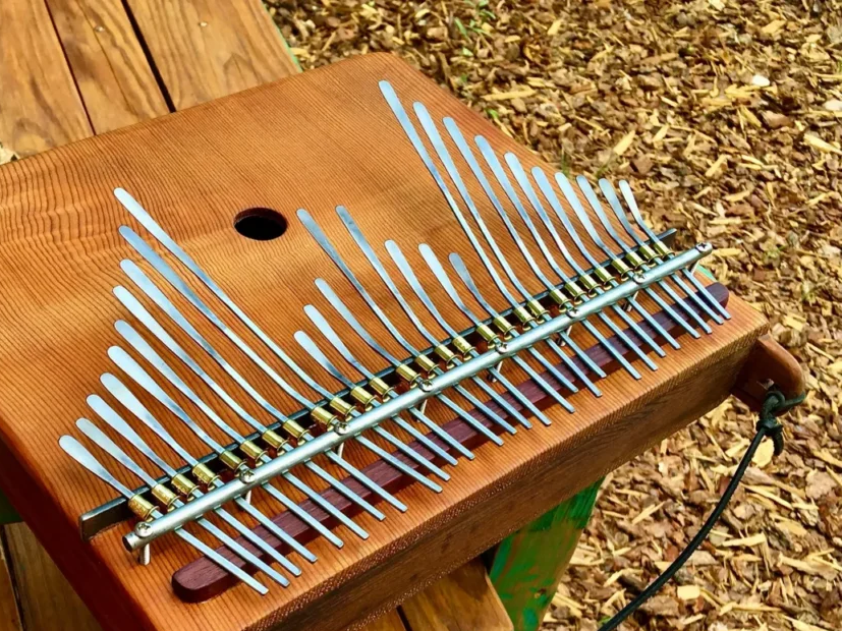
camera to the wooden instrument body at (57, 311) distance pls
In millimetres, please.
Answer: It's about 718 mm away.
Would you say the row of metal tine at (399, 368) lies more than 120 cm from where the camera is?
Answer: No
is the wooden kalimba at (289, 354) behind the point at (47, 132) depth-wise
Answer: No
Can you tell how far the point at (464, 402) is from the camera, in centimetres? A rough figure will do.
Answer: Close to 70 cm.
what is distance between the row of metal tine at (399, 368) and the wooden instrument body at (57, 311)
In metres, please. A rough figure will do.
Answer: About 0.16 m, straight-line.
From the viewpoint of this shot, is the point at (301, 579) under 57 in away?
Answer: Yes
